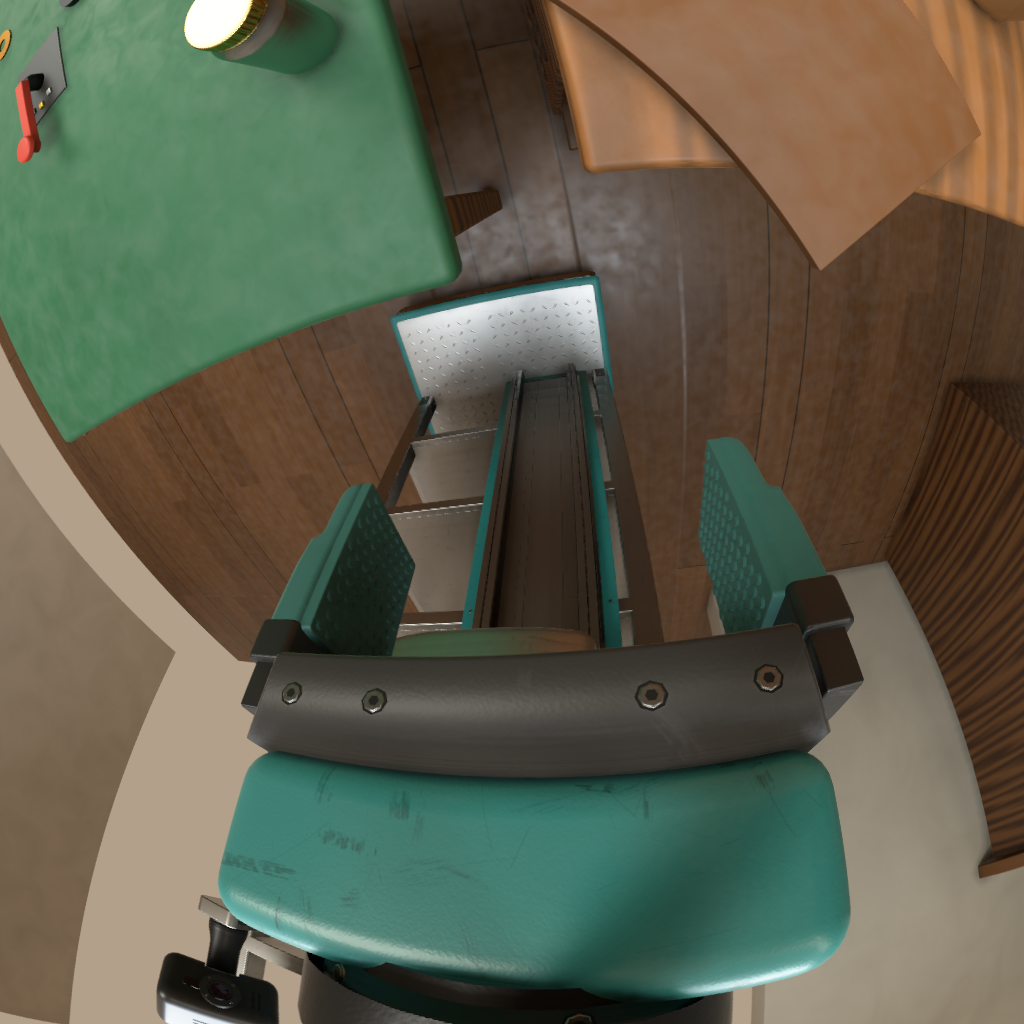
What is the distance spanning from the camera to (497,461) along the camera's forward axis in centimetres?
89.3

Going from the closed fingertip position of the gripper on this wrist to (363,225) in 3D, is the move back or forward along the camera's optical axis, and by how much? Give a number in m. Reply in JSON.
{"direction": "forward", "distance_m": 0.198}

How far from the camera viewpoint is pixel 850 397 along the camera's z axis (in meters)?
1.22

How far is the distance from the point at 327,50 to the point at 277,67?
47 mm

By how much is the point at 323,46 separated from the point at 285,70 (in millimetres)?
37

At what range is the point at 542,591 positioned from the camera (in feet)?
2.06

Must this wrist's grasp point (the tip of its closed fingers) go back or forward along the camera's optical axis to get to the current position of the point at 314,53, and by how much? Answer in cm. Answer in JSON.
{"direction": "forward", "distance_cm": 6.3}

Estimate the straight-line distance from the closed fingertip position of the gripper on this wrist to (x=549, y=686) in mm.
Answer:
74

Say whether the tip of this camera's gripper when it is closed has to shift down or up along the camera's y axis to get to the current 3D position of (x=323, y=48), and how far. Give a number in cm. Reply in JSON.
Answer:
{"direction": "up", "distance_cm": 37.8}

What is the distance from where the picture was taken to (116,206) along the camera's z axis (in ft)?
0.91

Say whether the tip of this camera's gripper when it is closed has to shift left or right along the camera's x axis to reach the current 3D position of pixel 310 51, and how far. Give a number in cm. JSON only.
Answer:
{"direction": "left", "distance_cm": 16.9}

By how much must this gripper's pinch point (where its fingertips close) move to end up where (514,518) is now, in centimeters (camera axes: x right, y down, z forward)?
(-0.5, 1.2, 62.7)

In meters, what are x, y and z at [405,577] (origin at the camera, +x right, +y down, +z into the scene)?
(-0.035, 0.022, 0.142)

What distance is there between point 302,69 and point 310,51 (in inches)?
1.12

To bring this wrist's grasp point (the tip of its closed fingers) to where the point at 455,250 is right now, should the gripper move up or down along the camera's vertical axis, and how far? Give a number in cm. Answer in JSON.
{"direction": "up", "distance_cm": 24.3}

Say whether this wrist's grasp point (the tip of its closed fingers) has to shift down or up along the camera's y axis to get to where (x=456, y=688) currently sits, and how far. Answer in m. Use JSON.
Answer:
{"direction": "down", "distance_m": 0.028}

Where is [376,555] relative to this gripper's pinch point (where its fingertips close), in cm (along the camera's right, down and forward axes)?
(-4.9, 1.3, -0.6)

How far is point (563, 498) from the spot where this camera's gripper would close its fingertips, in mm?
644

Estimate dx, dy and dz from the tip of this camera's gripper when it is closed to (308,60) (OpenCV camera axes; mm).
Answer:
(-175, -368, 68)

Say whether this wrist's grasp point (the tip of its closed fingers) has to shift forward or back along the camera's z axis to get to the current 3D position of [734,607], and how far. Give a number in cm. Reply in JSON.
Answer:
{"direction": "back", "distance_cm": 3.4}
